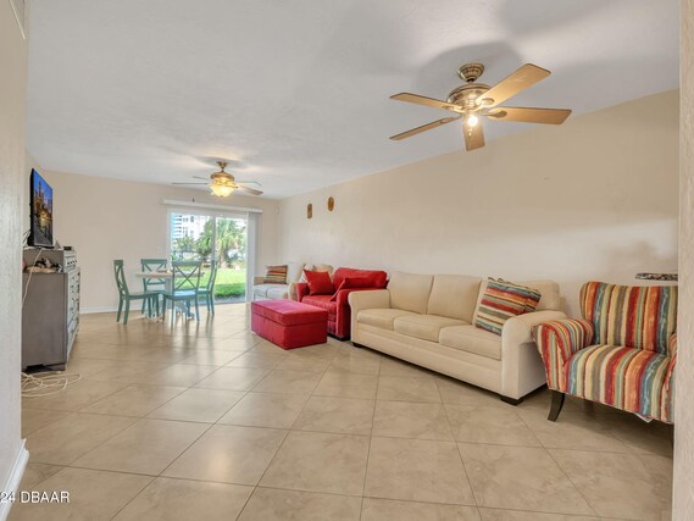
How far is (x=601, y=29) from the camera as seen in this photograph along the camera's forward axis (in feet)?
5.48

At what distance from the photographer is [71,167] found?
503cm

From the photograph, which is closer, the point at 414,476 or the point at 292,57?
the point at 414,476

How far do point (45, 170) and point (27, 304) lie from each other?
3.48 meters

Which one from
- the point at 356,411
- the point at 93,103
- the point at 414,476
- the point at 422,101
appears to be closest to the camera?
the point at 414,476

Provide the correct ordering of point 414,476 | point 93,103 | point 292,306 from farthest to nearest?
point 292,306, point 93,103, point 414,476

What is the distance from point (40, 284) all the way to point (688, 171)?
4.10 metres

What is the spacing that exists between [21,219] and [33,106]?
203 centimetres

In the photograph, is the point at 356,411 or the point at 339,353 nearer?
the point at 356,411

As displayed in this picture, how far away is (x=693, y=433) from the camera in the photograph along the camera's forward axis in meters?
0.66

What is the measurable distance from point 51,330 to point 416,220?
393 centimetres

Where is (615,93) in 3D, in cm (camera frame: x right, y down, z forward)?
(204, -127, 232)

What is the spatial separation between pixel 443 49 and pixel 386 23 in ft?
1.36

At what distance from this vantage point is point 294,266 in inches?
249

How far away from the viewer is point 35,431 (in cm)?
195

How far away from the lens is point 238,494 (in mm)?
1447

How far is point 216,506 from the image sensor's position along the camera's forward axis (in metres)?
1.38

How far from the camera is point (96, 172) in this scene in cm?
531

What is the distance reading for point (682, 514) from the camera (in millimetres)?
688

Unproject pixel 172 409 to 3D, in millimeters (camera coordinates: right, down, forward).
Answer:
(-1186, 1018, 2229)

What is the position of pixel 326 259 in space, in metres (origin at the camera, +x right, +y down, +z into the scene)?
(-0.37, -0.02, 5.92)

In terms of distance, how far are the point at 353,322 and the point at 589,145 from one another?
9.42ft
